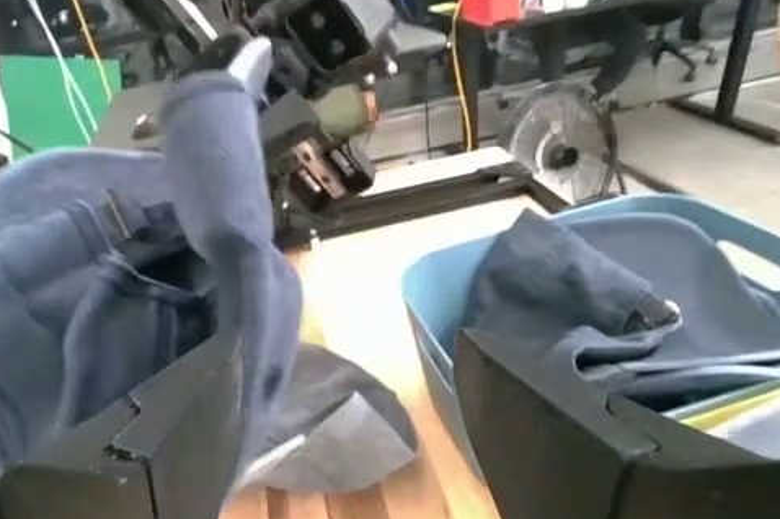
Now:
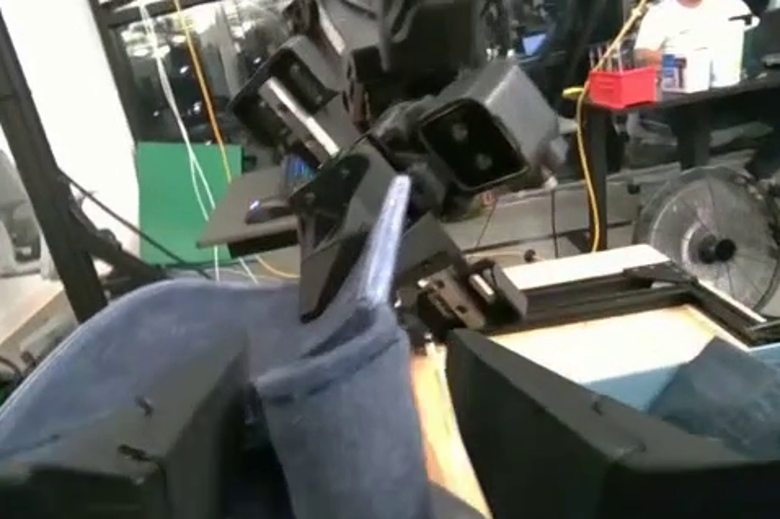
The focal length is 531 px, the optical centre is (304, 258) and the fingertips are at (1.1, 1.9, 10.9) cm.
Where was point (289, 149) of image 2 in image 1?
[172, 32]
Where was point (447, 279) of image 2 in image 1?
[313, 153]
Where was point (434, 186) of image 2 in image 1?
[298, 68]
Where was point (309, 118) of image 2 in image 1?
[189, 2]
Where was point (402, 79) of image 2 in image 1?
out of view
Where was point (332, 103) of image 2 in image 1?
out of view
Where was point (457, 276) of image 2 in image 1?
[321, 151]
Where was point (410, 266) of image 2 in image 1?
[278, 135]
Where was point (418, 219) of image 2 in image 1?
[284, 93]
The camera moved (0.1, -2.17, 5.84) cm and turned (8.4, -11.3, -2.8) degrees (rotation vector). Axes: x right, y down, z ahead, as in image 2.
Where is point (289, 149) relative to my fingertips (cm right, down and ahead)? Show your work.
In image 1: (172, 32)
Lens distortion: small, but the shift is too small to rely on once the turn is undone
Depth ≈ 27.6 cm
Right of the camera = (x - centre x) · depth / focal length = (289 - 304) · 27.6 / 531 = -0.8 cm
Down from the camera = (y - centre y) · depth / focal length = (149 - 258) · 27.6 / 531 = -5.7 cm
From the fingertips = (right, down, depth) - fingertips = (-0.8, -5.7, 27.6) - (1.1, 1.9, 10.9) = (-1.9, -7.6, 16.7) cm
If I closed now, would that point be between the fingertips? no
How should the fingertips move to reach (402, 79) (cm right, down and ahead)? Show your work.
In image 1: out of view, so can't triangulate
Depth ≈ 31.1 cm
Right of the camera = (x - centre x) · depth / focal length = (402 - 304) · 31.1 / 531 = 5.7 cm
Down from the camera = (y - centre y) · depth / focal length = (79 - 258) · 31.1 / 531 = -10.5 cm
From the fingertips = (right, down, depth) - fingertips = (5.7, -10.5, 31.1) - (1.1, 1.9, 10.9) = (4.6, -12.4, 20.2) cm
If I closed now, would that point be between the fingertips? no
